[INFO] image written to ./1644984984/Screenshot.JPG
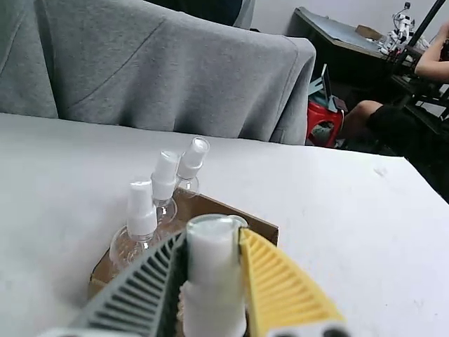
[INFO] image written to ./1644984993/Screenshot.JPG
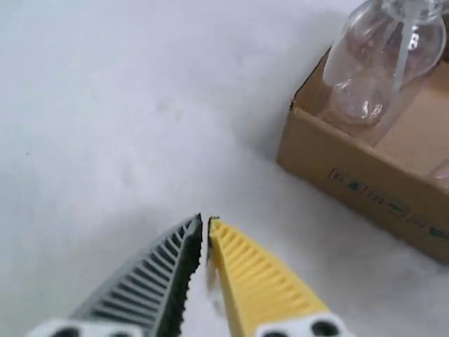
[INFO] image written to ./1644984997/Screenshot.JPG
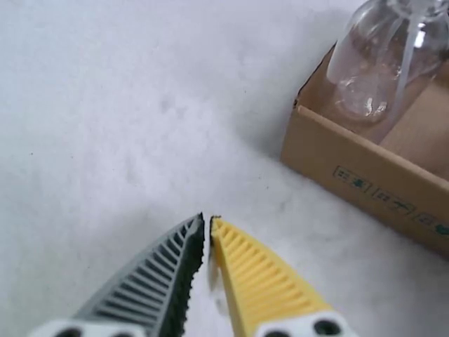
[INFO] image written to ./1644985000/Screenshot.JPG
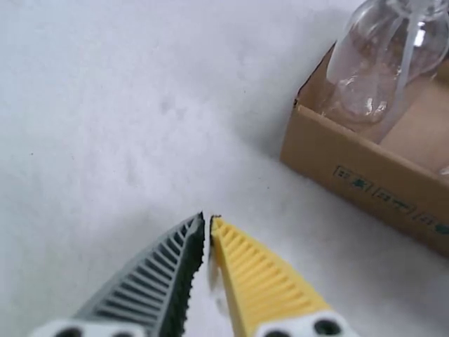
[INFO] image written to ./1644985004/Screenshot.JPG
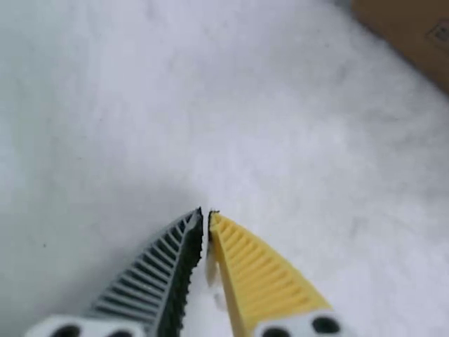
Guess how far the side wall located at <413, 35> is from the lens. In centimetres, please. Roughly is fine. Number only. 13
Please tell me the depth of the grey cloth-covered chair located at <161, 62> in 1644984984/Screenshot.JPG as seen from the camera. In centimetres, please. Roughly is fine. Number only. 47
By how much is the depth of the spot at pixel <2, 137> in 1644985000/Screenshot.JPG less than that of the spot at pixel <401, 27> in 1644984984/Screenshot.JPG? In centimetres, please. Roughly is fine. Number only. 161
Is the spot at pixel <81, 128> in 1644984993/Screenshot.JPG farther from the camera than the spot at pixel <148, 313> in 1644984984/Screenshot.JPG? Yes
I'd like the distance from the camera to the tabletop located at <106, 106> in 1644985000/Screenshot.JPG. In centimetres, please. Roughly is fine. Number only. 23
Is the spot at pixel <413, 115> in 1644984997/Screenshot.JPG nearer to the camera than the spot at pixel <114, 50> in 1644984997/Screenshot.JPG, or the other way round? spot at pixel <413, 115> in 1644984997/Screenshot.JPG
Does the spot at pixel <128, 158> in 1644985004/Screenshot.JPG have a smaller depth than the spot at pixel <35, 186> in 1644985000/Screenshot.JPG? Yes
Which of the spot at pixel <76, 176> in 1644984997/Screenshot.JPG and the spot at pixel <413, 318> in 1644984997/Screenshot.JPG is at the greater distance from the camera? spot at pixel <76, 176> in 1644984997/Screenshot.JPG
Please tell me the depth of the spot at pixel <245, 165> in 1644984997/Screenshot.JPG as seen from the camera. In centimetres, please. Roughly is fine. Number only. 20
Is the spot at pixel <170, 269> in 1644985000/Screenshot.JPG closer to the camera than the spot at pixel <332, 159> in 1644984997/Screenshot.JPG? Yes
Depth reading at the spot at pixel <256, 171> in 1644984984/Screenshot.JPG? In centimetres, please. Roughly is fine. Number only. 50
